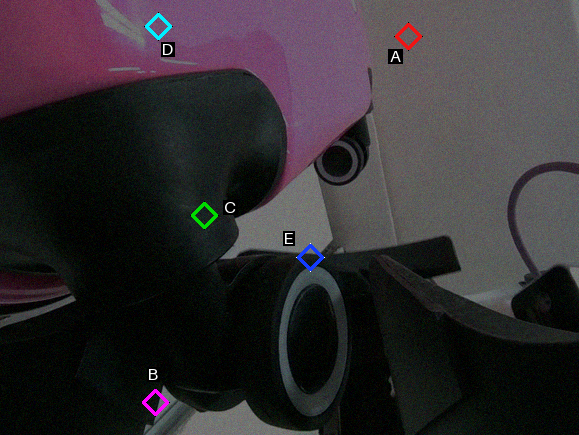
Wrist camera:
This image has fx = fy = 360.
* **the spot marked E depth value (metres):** 0.12
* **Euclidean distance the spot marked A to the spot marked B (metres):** 0.79
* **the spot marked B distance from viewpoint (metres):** 0.11
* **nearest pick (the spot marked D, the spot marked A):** spot marked D
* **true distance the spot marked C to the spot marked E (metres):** 0.05
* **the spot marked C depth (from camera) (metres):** 0.07
